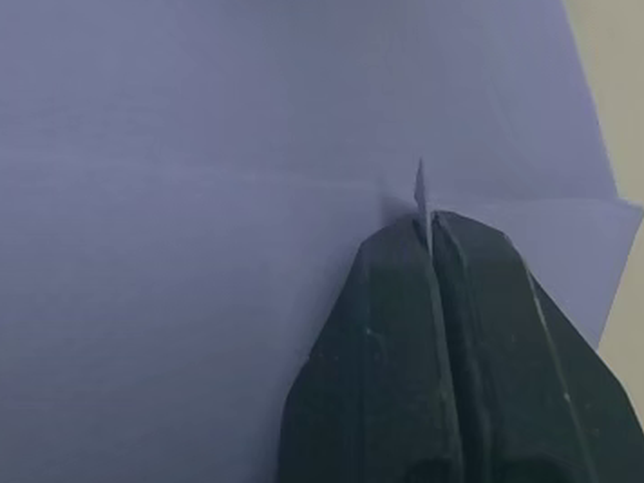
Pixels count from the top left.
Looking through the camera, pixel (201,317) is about 8 cm away.
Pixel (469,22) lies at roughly 13 cm from the camera.
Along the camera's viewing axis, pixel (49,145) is 8 cm out.
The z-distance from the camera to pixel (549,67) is 13 cm.
